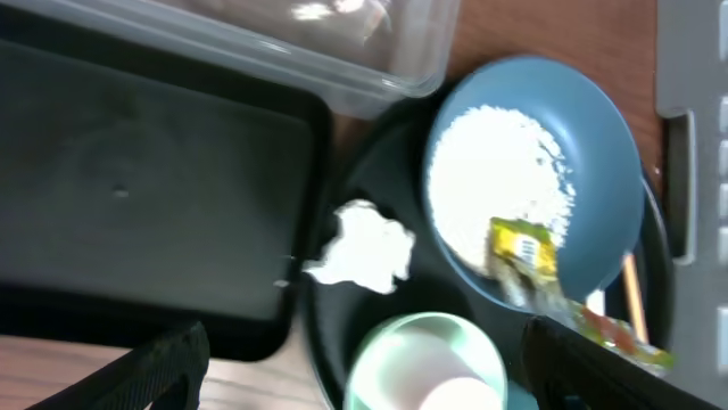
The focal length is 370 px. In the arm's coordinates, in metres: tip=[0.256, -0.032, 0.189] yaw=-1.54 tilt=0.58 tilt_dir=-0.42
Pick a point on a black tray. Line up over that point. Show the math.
Black tray: at (165, 149)
Going straight down, the gripper lands at: (294, 265)
Offset right in the image ≈ -0.093 m
Offset up in the image ≈ 0.083 m
Image right, in the arm's axes = (cos(yaw), sin(yaw)) = (cos(-1.54), sin(-1.54)) = (0.031, -1.000)
Image up, in the arm's axes = (-sin(yaw), cos(yaw)) = (1.000, 0.031)
Move = offset right × image right + offset up × image up = -0.093 × (0.031, -1.000) + 0.083 × (1.000, 0.031) = (0.080, 0.096) m
Goal = tip + move = (0.256, -0.032) + (0.080, 0.096) = (0.336, 0.064) m
Length of the move = √(0.080² + 0.096²) = 0.125 m
Lined up already (within 0.02 m)? 0.125 ≥ 0.02, so no
